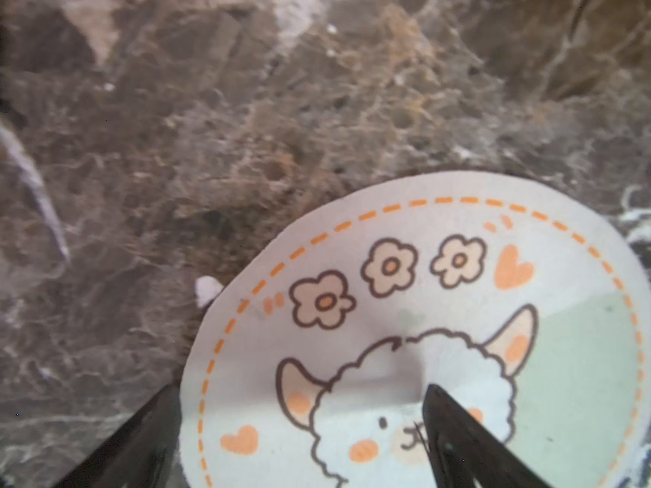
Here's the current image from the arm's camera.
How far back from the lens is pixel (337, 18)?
6.5 cm
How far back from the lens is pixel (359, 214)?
7.7 cm
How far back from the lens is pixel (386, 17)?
6.6 cm
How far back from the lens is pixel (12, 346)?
7.5 cm
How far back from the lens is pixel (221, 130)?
6.8 cm
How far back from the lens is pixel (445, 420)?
8.3 cm
